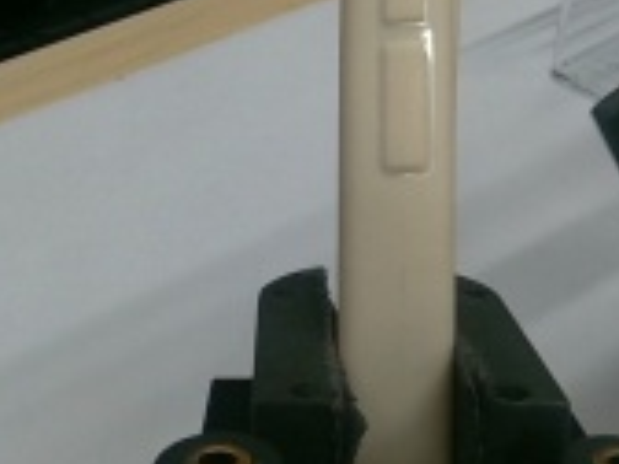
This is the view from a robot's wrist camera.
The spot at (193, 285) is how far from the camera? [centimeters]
27.8 cm
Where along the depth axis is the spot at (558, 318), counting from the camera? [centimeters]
25.5 cm
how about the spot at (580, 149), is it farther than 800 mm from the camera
no
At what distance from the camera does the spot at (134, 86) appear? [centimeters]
37.9 cm
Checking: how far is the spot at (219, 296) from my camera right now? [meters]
0.273 m
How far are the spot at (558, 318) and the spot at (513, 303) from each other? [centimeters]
1.5 cm
